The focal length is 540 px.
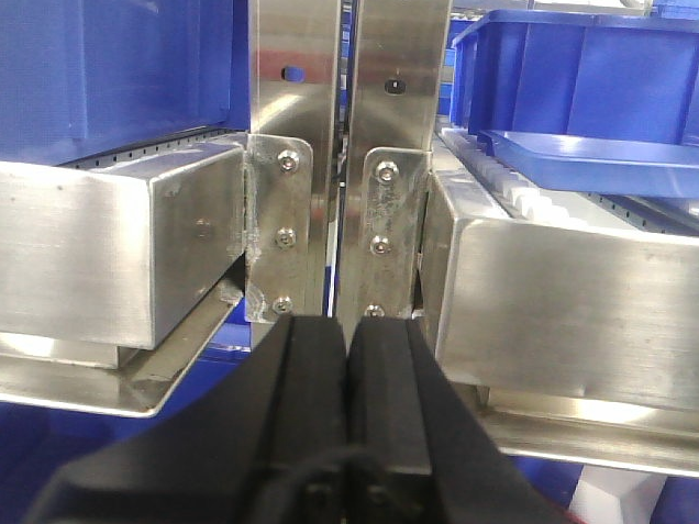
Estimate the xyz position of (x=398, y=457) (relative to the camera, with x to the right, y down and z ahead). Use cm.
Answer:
(0.6, 2.5, 7.2)

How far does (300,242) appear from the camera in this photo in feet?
1.09

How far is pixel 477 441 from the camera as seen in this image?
0.251 feet

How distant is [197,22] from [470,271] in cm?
44.9

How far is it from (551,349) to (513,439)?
54 millimetres

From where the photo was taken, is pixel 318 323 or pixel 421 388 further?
pixel 318 323

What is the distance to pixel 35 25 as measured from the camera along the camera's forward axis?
0.30 m

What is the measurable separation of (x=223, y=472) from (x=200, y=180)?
20.0 centimetres

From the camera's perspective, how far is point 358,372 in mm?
94

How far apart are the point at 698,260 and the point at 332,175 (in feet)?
0.62

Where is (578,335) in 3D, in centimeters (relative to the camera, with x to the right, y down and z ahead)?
(8.4, 2.7, 20.4)

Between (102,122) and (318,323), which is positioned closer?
(318,323)

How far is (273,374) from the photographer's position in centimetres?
9.1

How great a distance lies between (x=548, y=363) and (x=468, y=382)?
0.099 ft

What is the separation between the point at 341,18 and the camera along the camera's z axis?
0.28m

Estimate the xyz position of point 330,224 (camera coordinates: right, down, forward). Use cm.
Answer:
(-1.2, -2.3, 32.9)

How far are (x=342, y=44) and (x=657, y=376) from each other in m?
0.21

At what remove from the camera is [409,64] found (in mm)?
290

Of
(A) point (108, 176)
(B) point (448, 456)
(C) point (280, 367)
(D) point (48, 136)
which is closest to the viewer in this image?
(B) point (448, 456)

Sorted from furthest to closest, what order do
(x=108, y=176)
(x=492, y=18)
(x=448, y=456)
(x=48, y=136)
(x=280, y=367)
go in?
(x=492, y=18), (x=48, y=136), (x=108, y=176), (x=280, y=367), (x=448, y=456)

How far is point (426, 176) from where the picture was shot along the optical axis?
30.6 centimetres

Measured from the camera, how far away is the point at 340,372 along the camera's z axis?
0.10m

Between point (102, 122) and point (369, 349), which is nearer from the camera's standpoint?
point (369, 349)
